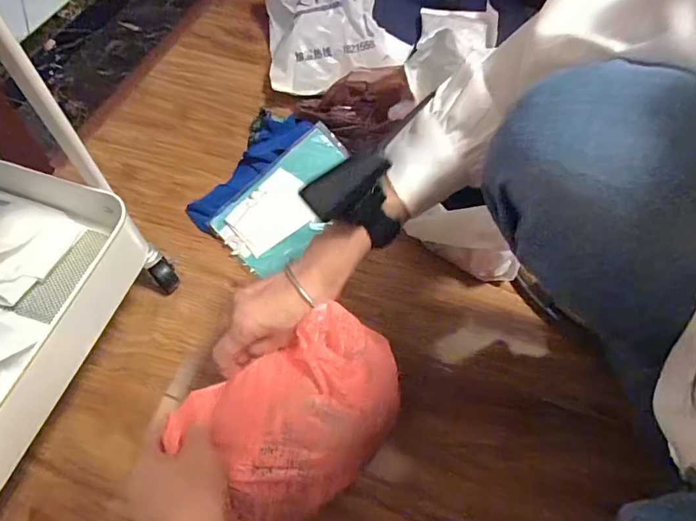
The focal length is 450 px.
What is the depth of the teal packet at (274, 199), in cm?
65.1
